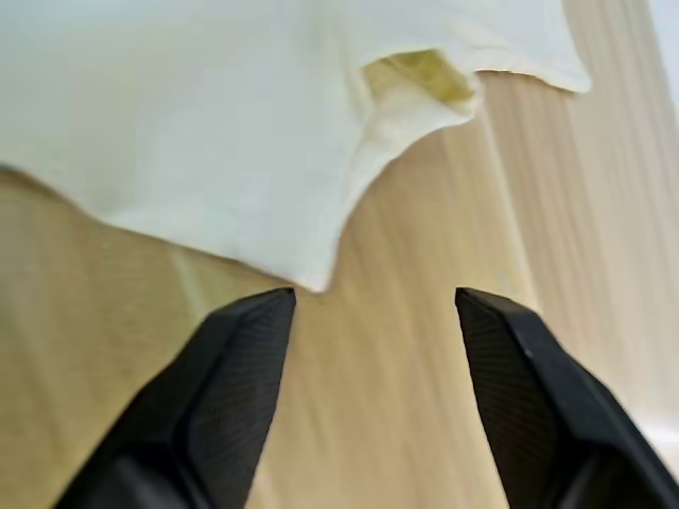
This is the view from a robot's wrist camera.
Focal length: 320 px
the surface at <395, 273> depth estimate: 5 inches.
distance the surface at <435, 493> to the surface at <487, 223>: 5 inches.
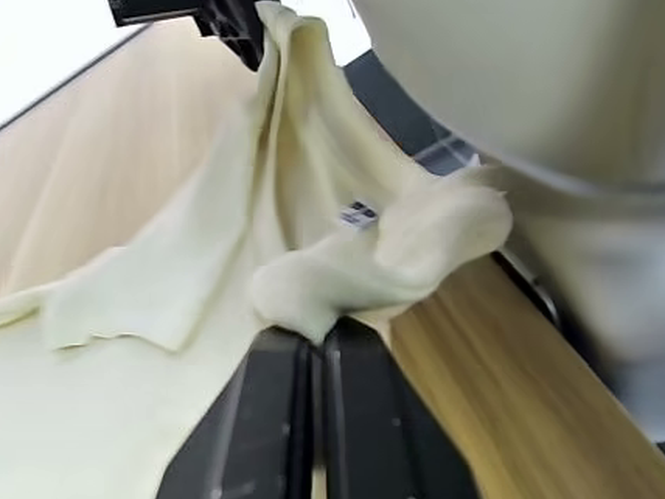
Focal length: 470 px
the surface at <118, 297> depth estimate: 9 inches.
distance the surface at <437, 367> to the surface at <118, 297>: 6 inches.
